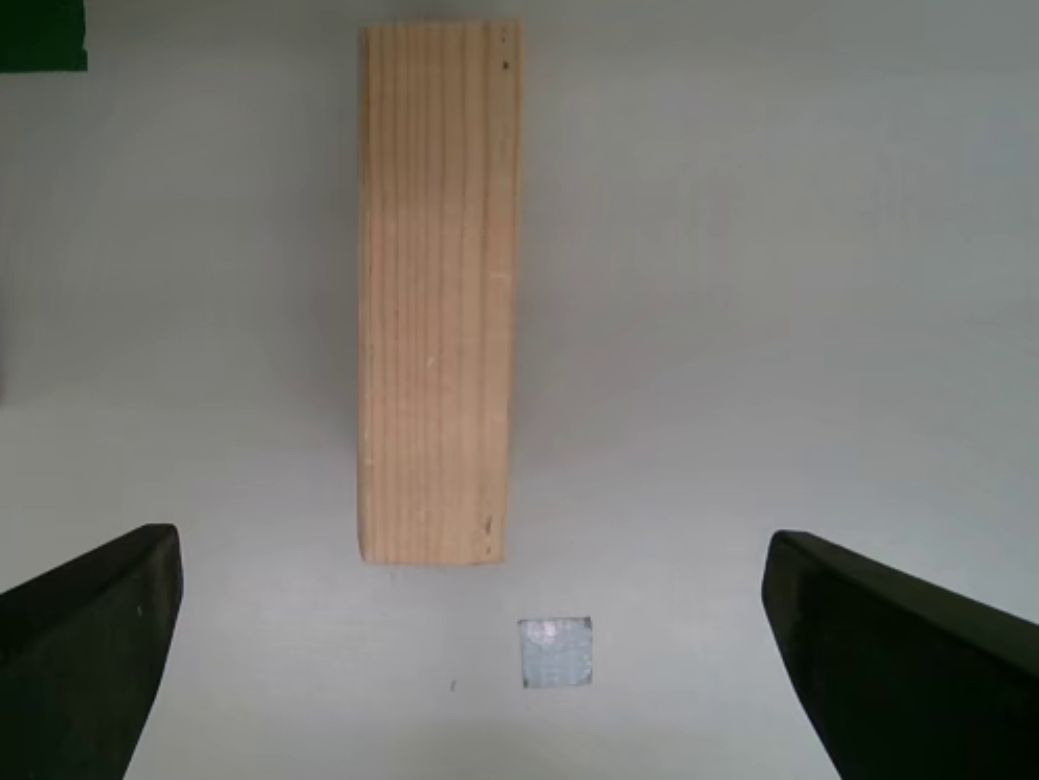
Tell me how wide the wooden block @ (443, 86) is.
Something like 34 mm.

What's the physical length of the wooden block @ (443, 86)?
That's around 122 mm.

